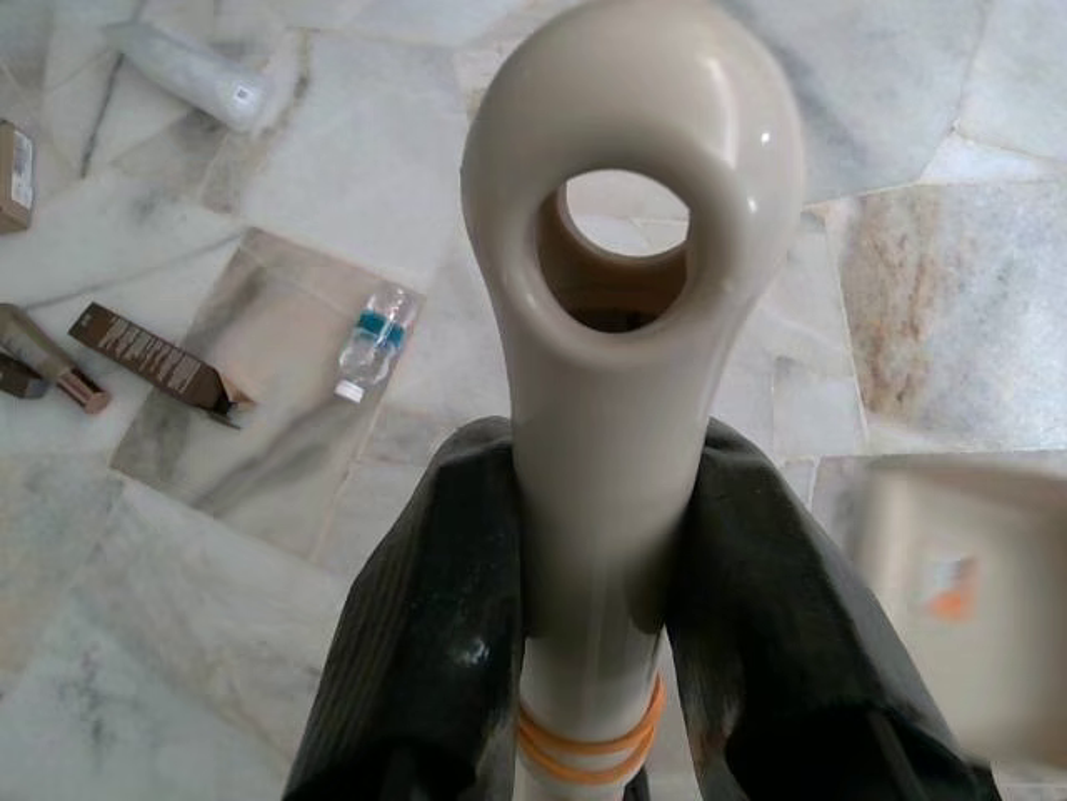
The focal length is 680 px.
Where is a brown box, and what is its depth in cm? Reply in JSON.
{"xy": [17, 146], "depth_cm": 80.1}
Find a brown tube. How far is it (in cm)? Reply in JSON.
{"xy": [24, 341], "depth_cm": 73.4}
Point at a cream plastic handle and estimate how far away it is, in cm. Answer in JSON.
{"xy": [639, 396], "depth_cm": 6.0}
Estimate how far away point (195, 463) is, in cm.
72.2
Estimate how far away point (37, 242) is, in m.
0.796
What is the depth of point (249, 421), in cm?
72.7
